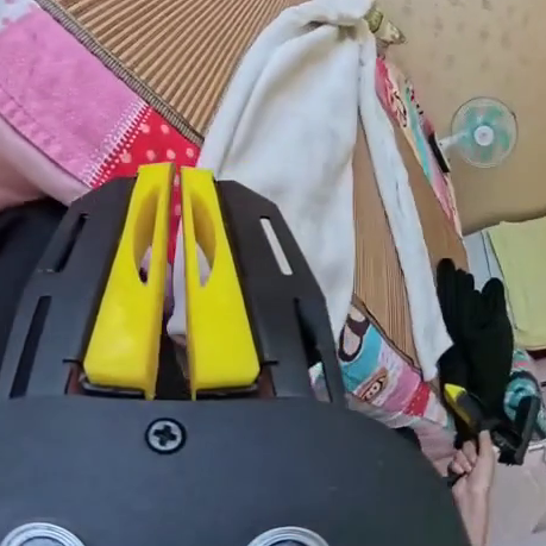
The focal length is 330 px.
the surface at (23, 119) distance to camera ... 15.1 cm
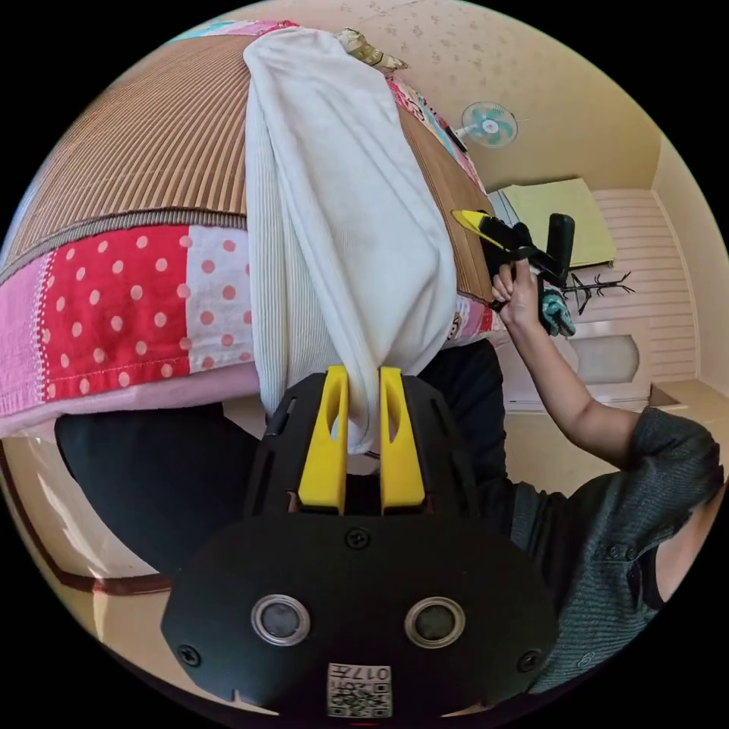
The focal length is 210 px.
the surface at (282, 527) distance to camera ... 4.7 cm
